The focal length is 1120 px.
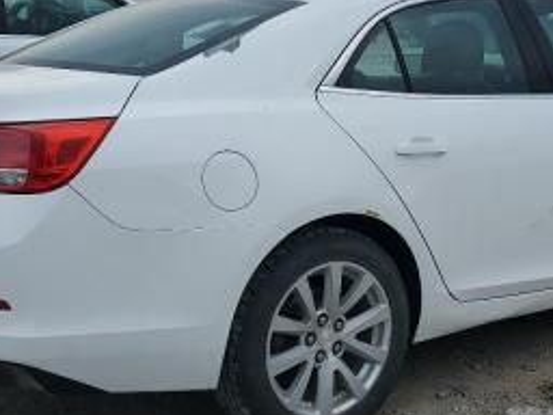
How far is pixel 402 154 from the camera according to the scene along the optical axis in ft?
12.3

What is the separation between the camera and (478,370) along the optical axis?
14.6ft

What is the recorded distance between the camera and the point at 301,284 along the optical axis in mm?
3541

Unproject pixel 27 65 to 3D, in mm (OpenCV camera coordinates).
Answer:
(-872, -497, 4029)

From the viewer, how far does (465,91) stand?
4032mm

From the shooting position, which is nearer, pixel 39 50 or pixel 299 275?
pixel 299 275

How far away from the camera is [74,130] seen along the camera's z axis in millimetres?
3240

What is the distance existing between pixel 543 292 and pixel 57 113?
2.00 metres

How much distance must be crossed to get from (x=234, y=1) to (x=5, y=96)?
3.65 feet

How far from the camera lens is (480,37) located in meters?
4.19

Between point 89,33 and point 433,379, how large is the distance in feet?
6.11

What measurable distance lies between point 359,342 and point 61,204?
113 centimetres

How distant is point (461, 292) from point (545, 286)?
1.46 feet

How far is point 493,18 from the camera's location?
14.0 feet

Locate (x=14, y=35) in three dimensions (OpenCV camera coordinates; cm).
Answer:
(-173, -114, 762)

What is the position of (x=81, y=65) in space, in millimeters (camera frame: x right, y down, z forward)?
(-650, -473, 3819)

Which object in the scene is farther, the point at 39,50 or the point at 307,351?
the point at 39,50

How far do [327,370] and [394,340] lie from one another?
10.7 inches

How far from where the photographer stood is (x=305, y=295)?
3.57m

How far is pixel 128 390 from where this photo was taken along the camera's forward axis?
3.36m
